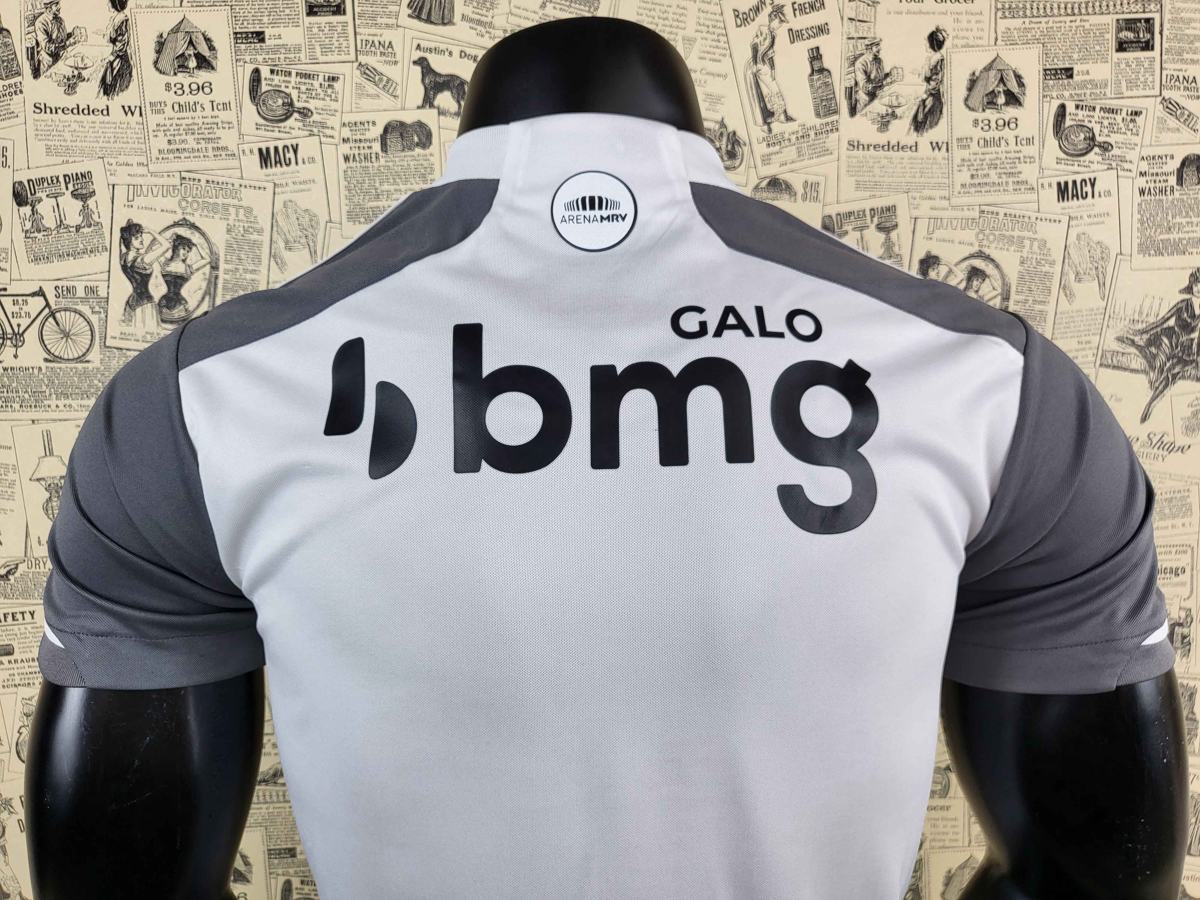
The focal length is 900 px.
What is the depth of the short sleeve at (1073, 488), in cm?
49.8
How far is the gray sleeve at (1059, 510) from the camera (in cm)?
49.8
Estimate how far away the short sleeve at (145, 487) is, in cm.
50.5
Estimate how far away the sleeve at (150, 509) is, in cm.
50.5
